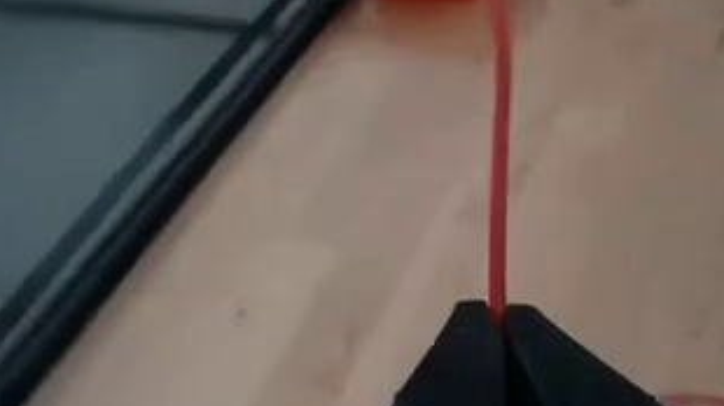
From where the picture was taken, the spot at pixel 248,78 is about 56.9cm away.
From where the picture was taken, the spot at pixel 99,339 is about 45.2cm away.
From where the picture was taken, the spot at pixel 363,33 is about 60.3cm away.
